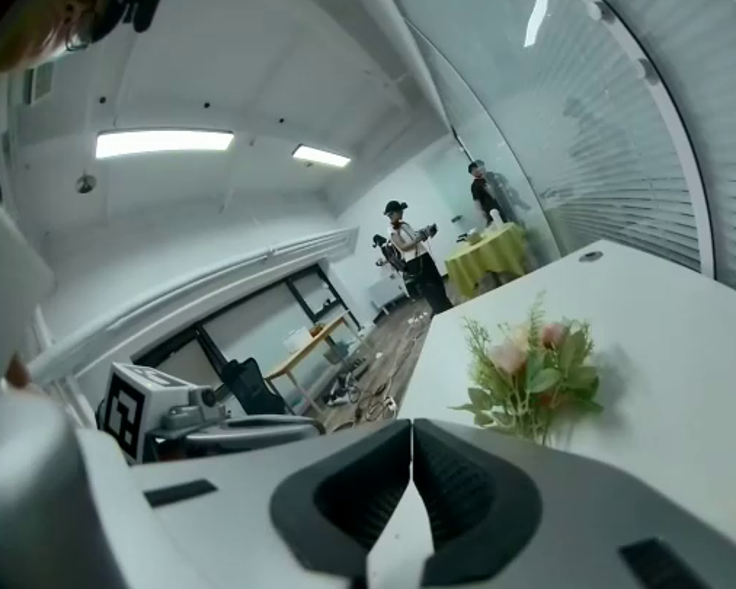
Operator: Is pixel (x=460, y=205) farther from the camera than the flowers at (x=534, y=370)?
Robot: Yes.
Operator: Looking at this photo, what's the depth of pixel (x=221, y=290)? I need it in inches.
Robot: From the viewpoint of this photo, pixel (x=221, y=290) is 98.2 inches away.
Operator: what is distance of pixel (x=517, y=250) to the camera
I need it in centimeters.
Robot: The z-distance from the camera to pixel (x=517, y=250) is 159.5 centimeters.
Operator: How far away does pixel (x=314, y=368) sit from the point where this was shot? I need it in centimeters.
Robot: Looking through the camera, pixel (x=314, y=368) is about 307.4 centimeters away.
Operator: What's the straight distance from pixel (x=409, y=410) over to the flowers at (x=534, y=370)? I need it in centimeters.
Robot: The actual distance between pixel (x=409, y=410) and the flowers at (x=534, y=370) is close to 25.8 centimeters.
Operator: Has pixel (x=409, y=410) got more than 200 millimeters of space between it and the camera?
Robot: Yes.
